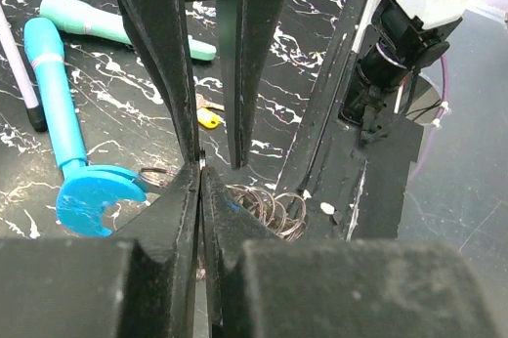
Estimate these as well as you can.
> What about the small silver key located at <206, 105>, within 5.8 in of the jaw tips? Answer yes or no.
No.
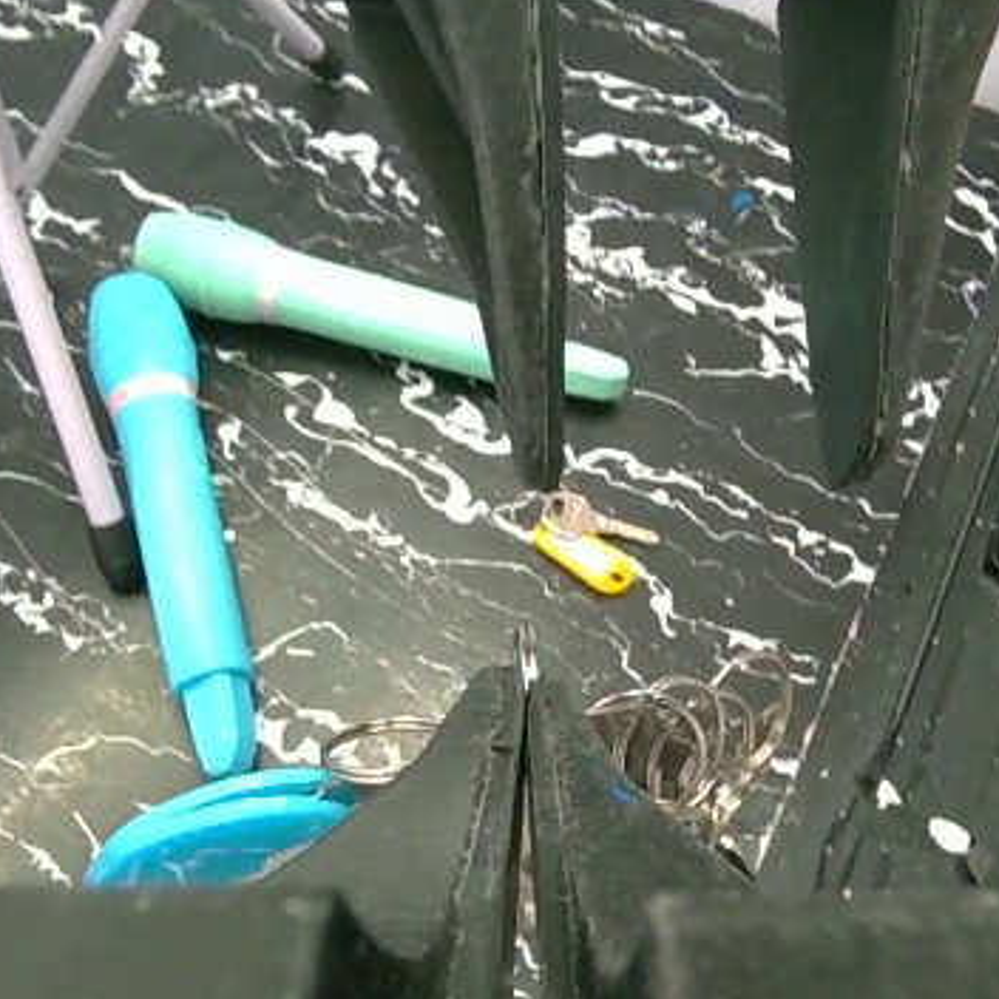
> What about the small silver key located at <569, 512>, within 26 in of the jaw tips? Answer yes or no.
Yes.
